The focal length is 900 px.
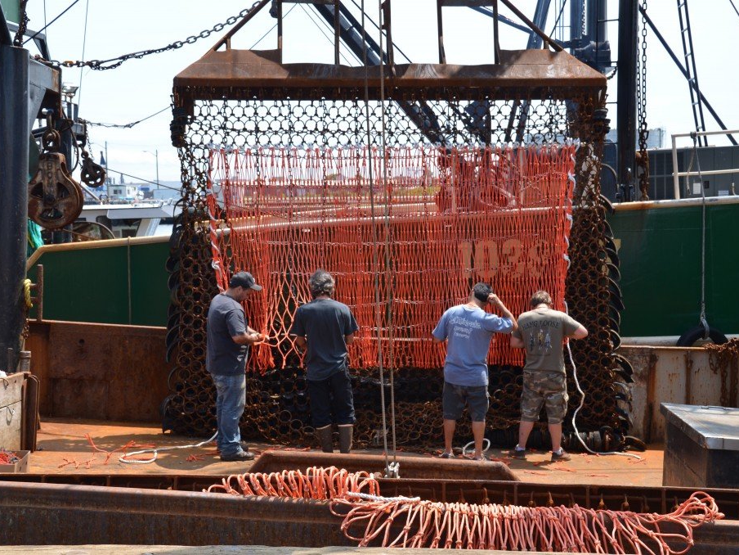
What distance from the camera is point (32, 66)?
9.47m

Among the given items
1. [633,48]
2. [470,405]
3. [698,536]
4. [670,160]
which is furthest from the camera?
[670,160]

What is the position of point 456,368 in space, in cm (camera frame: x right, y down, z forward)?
(82, 86, 846)

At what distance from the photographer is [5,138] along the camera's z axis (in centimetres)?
849

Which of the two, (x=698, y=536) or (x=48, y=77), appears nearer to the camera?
(x=698, y=536)

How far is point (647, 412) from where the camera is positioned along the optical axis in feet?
32.1

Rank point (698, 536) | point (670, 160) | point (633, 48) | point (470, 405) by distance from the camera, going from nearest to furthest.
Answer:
point (698, 536), point (470, 405), point (633, 48), point (670, 160)

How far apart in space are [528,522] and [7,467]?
160 inches

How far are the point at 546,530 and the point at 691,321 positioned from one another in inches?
295

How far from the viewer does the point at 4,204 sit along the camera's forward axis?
8.55 m

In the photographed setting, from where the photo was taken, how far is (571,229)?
30.7 feet

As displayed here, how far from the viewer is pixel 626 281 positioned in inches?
454

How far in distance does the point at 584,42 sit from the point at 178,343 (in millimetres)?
15799

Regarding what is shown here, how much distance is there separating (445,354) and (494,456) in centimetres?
113

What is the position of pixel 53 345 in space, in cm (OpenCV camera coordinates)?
(-353, 76, 1005)

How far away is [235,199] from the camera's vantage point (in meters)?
9.23

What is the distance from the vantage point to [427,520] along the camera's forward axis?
4.70 metres

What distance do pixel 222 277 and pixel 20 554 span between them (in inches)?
189

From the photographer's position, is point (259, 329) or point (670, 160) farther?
point (670, 160)

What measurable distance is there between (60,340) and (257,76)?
12.3ft

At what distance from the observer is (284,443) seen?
9305 mm

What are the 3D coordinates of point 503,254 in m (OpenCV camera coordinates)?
(1.38, -0.24, 9.29)

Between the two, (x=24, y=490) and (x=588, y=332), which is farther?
(x=588, y=332)
